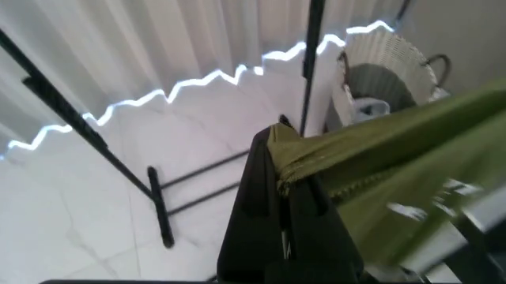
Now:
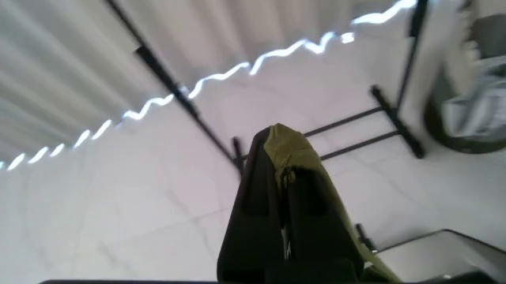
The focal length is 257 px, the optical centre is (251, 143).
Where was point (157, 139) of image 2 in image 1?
[56, 172]
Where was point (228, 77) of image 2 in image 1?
[144, 104]
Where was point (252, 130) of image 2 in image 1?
[169, 159]
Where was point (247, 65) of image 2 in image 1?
[163, 92]
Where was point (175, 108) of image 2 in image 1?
[77, 137]
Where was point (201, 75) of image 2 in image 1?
[111, 101]
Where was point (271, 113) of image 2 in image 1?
[189, 141]
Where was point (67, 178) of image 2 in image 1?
out of view
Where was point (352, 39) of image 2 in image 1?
[261, 73]
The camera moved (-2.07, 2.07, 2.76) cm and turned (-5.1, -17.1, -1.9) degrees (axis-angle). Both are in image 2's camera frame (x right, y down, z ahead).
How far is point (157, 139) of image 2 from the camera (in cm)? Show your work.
Match in image 1: (56, 172)
Lens distortion: small
Without the rotation = (56, 172) rotated by (5.1, 17.1, 1.9) degrees = (157, 142)
Parallax in y = 142 - 139 = 3 px, too small to triangulate
Depth by eye ~ 150.8 cm
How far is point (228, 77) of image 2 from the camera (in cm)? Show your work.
Match in image 1: (144, 104)
Lens distortion: small
Without the rotation = (144, 104) rotated by (5.1, 17.1, 1.9) degrees = (227, 82)
Parallax in y = 82 - 77 = 5 px, too small to triangulate
Depth by eye ~ 158.9 cm
